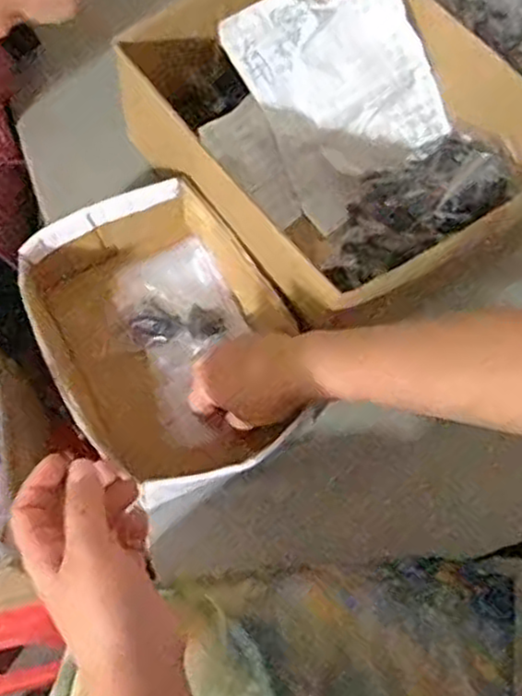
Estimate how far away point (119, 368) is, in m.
0.592
